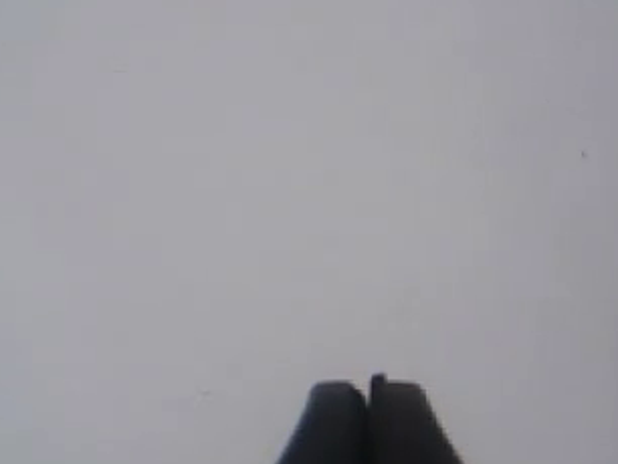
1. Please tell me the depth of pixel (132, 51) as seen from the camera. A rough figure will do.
~23 inches
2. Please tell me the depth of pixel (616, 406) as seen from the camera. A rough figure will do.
~14 inches
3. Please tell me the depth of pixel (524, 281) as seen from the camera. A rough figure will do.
~16 inches
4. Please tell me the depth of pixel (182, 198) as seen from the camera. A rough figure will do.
~19 inches
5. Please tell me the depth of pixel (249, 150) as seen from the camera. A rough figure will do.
~20 inches
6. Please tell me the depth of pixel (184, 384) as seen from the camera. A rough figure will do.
~16 inches
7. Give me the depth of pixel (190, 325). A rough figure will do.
~17 inches
